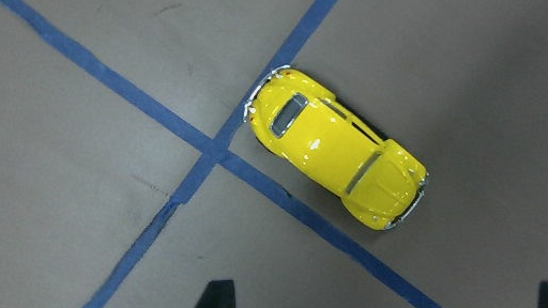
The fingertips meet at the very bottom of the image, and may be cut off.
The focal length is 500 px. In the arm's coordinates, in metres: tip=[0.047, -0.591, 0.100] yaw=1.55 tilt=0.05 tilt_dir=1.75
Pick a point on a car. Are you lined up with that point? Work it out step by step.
Car: at (340, 160)
Going straight down, the gripper lands at: (362, 211)
Offset right in the picture ~ -0.011 m
Offset up in the picture ~ 0.027 m
Picture right, in the arm's axes = (cos(yaw), sin(yaw)) = (cos(1.55), sin(1.55)) = (0.021, 1.000)
Picture up, in the arm's axes = (-sin(yaw), cos(yaw)) = (-1.000, 0.021)
Move = offset right * picture right + offset up * picture up = -0.011 * (0.021, 1.000) + 0.027 * (-1.000, 0.021) = (-0.027, -0.010) m
New position = tip + move = (0.047, -0.591) + (-0.027, -0.010) = (0.020, -0.601) m
Length of the move = sqrt((-0.027)**2 + (-0.010)**2) = 0.029 m
Lined up (within 0.02 m)? 0.029 >= 0.02, so no
